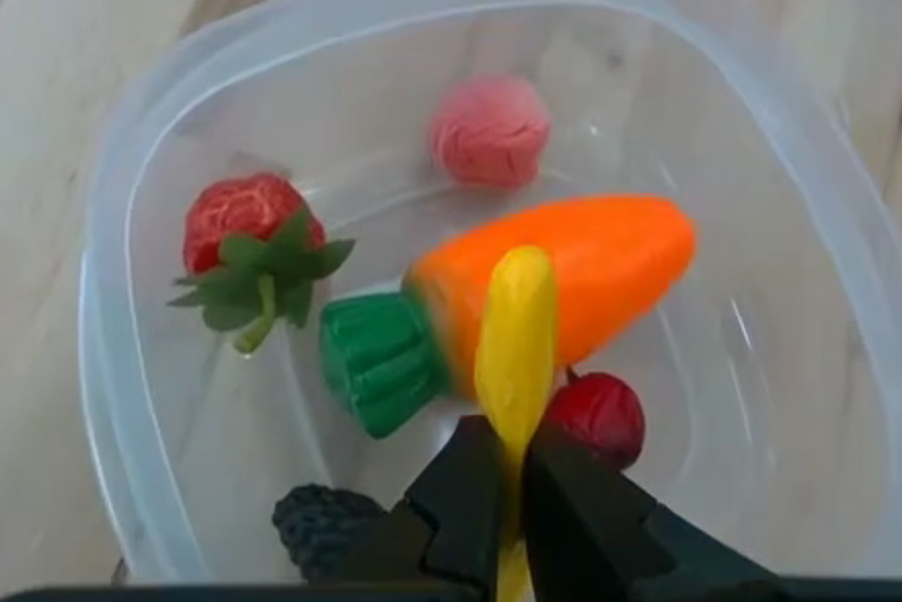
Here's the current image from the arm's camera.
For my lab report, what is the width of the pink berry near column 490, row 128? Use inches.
1.3 inches
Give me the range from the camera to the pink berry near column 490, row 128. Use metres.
0.173 metres
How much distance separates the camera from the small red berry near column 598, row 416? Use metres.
0.165 metres
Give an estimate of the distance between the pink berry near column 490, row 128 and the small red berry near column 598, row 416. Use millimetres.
79 millimetres
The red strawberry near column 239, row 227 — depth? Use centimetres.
14.4 centimetres
